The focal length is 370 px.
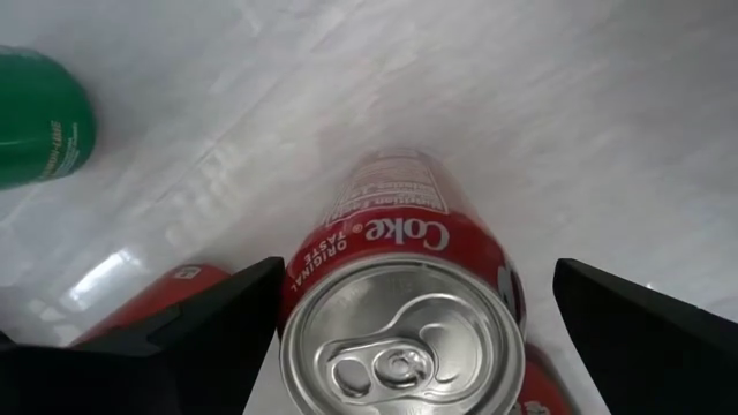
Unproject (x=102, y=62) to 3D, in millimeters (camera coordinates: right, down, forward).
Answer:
(-138, -76, 188)

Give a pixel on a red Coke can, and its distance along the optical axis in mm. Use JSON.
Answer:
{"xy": [398, 334], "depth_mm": 83}

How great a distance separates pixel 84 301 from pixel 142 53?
157 mm

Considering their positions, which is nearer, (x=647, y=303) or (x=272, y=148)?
(x=647, y=303)

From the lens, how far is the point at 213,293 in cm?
8.4

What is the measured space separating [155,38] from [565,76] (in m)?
0.201

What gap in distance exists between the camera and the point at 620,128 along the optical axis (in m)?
0.181

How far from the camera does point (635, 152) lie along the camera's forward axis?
7.25 inches

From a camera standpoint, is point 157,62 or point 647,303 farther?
point 157,62

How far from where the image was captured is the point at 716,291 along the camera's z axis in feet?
0.666

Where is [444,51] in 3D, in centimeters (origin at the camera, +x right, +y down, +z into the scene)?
(3.4, -7.6, 17.6)

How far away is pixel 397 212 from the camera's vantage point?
9.1 centimetres

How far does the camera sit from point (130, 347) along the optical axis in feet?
0.201

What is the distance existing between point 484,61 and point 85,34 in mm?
197

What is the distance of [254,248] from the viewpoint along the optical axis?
0.700 ft

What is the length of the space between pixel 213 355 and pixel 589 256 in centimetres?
19.7

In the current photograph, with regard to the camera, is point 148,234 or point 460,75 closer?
point 460,75

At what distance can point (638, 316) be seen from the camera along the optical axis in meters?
0.070
